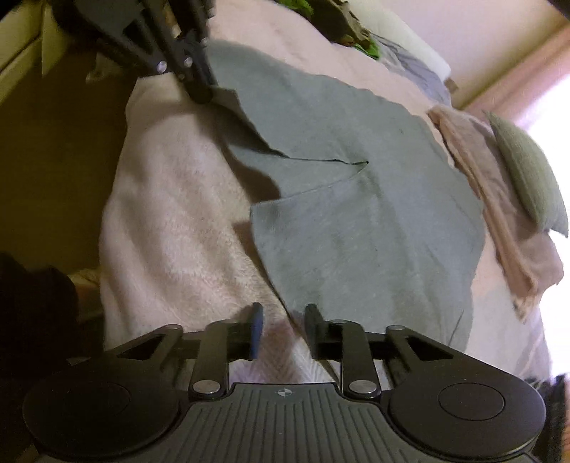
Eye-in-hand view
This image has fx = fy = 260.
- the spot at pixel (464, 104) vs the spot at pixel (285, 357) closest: The spot at pixel (285, 357)
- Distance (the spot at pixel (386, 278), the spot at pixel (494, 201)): 0.630 m
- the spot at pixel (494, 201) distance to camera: 0.535 m
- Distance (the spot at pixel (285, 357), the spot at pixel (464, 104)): 2.488 m
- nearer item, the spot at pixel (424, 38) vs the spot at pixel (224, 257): The spot at pixel (224, 257)
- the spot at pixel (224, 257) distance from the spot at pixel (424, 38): 1.888 m
